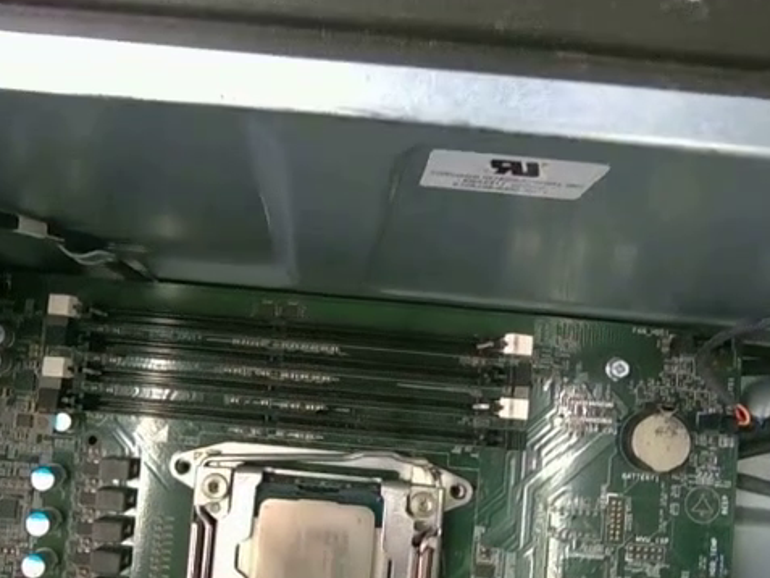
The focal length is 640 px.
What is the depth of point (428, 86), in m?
0.07
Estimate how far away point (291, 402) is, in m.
0.22
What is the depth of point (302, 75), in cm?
7.4
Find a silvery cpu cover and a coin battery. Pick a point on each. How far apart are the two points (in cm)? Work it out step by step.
Silvery cpu cover: pixel (210, 543), depth ≈ 21.3 cm
Coin battery: pixel (656, 441), depth ≈ 21.3 cm
Offset in the image plane ≈ 15.3 cm
Depth offset = 21.3 − 21.3 = 0.0 cm
Distance = √(offset in the image plane² + depth offset²) = √(15.3² + 0.0²) = 15.3 cm
